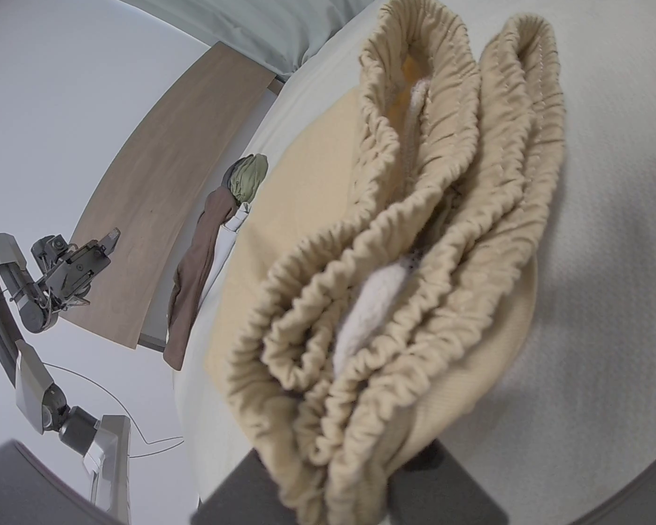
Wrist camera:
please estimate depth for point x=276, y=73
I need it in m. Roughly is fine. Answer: 1.14 m
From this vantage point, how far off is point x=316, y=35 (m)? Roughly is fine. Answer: 0.89 m
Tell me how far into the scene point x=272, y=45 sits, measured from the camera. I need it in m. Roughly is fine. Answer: 0.98 m
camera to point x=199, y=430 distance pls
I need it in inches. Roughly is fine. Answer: 10 in
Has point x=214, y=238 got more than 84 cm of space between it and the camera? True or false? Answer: false
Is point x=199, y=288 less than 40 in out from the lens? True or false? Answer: true
